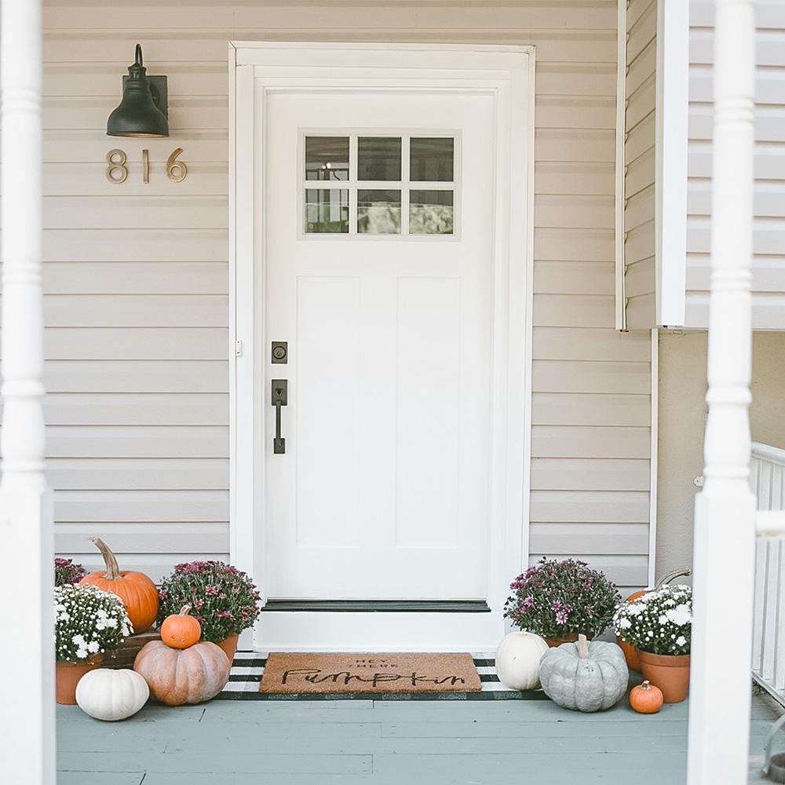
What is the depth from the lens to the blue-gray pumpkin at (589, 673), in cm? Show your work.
Opposite edges: (539, 673), (628, 673)
True size across the line of sight ≈ 28.7 cm
Size in pixels = 628 - 539 = 89 px
Focal length ≈ 940 px
Distance from the camera = focal length · true size / size in pixels = 940 · 28.7 / 89 = 303.1 cm
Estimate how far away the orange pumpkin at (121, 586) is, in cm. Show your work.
Opposite edges: (88, 538), (158, 600)
True size across the line of sight ≈ 32.9 cm
Size in pixels = √((158 - 88)² + (600 - 538)²) = 94 px
Distance from the camera = focal length · true size / size in pixels = 940 · 32.9 / 94 = 329.0 cm
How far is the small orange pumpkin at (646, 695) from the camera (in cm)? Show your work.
Opposite edges: (629, 697), (663, 697)
True size across the line of sight ≈ 10.9 cm
Size in pixels = 663 - 629 = 34 px
Distance from the camera = focal length · true size / size in pixels = 940 · 10.9 / 34 = 301.4 cm
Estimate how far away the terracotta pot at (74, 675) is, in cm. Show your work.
Opposite edges: (103, 654), (56, 702)
True size across the line of sight ≈ 21.6 cm
Size in pixels = √((103 - 56)² + (702 - 654)²) = 67 px
Distance from the camera = focal length · true size / size in pixels = 940 · 21.6 / 67 = 303.0 cm
